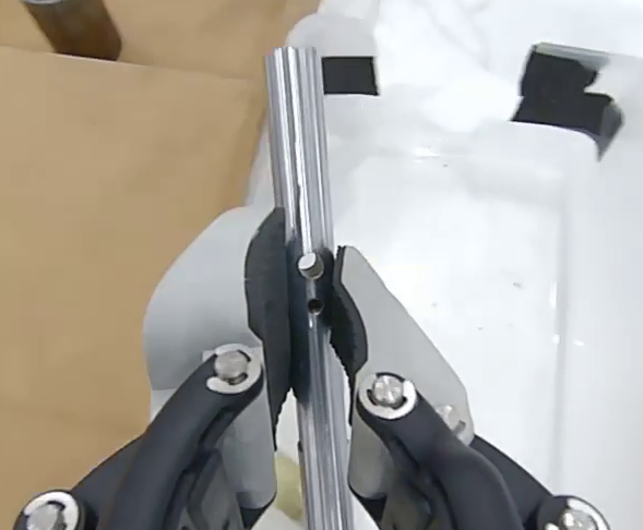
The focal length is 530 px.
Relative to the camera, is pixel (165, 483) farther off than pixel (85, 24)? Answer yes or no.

No.

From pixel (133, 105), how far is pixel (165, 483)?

Roughly 280 millimeters.

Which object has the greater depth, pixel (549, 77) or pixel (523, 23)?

Pixel (523, 23).

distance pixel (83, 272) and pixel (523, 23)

Roughly 373 millimeters.

